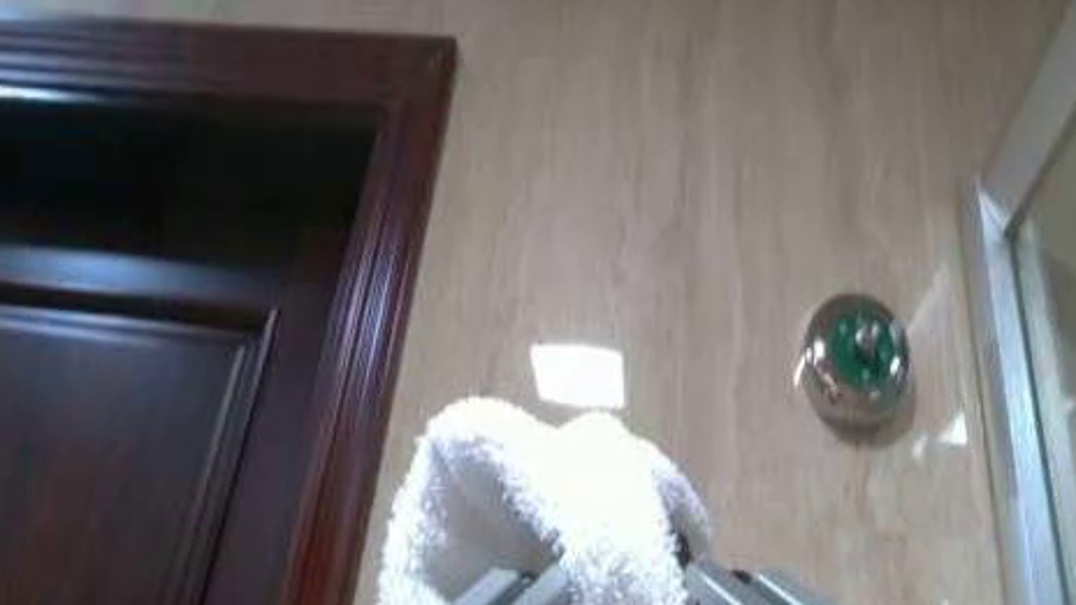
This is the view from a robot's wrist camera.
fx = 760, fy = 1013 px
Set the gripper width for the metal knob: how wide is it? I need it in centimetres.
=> about 9.0 cm
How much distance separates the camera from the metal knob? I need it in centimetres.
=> about 64.6 cm
